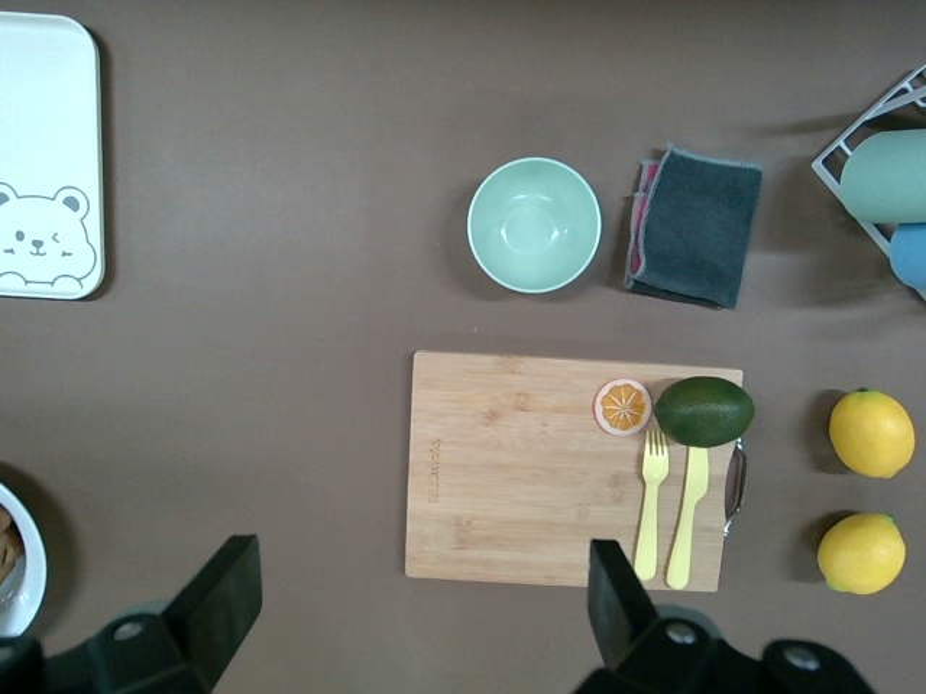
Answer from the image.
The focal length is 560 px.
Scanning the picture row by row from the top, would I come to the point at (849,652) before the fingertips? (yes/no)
No.

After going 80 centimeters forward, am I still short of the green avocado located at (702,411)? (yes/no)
No.

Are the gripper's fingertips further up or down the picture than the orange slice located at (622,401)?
Down.

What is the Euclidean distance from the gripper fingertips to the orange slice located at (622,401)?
42.4 centimeters.

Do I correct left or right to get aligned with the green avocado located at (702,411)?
Right.

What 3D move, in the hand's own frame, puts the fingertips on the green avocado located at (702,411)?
Right by 22.6 centimeters, down by 3.5 centimeters, forward by 33.3 centimeters.

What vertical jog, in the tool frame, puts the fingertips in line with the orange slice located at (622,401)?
Down by 3.7 centimeters.

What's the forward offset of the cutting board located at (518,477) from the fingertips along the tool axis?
39.4 centimeters.

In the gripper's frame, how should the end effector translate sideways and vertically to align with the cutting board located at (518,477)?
Right by 6.7 centimeters, down by 11.7 centimeters.

